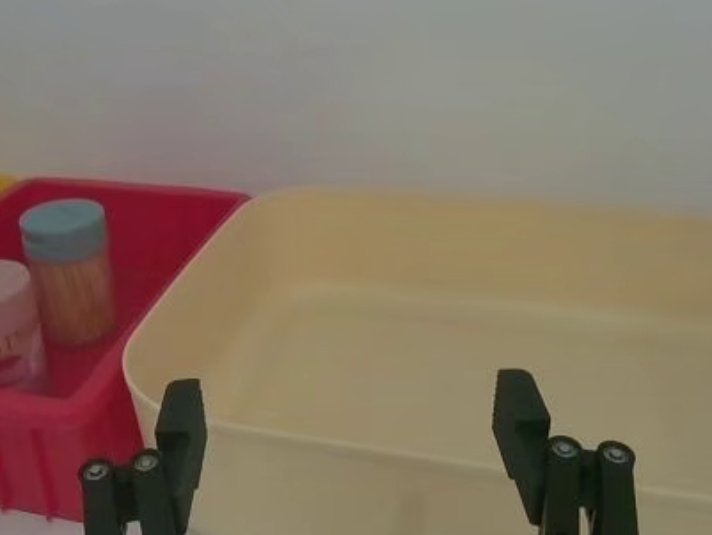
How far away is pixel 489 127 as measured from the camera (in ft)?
1.586

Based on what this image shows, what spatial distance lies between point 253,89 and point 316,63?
0.178ft

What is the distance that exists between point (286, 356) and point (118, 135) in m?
0.252

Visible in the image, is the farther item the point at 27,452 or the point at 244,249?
the point at 244,249

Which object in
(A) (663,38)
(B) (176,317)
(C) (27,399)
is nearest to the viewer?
(C) (27,399)

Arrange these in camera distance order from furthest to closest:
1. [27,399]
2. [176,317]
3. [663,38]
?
[663,38] → [176,317] → [27,399]

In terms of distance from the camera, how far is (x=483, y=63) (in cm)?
46.3

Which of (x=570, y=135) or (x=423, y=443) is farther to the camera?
(x=570, y=135)

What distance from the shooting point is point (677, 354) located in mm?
434

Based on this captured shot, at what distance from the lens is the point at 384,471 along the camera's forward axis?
0.243 meters

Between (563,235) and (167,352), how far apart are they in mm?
262

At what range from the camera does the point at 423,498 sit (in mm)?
243

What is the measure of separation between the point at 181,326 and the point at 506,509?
187 mm

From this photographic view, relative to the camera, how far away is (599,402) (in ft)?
1.297

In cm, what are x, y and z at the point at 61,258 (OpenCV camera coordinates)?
(-17.1, -0.5, 39.5)

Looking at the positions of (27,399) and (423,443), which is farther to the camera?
(423,443)

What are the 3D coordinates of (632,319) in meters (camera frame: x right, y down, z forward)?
(0.178, 0.033, 0.460)

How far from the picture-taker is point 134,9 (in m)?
0.498

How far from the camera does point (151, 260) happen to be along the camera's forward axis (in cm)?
51.1

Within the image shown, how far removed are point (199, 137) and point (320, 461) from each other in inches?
13.87

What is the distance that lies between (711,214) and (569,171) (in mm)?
96

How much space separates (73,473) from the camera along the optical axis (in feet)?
0.948

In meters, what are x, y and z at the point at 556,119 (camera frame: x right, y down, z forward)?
(0.134, -0.099, 0.470)
